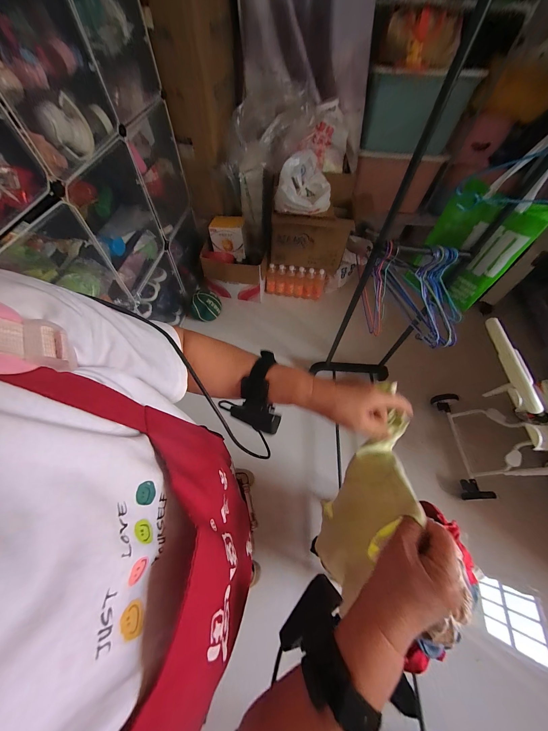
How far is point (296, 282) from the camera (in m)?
1.649
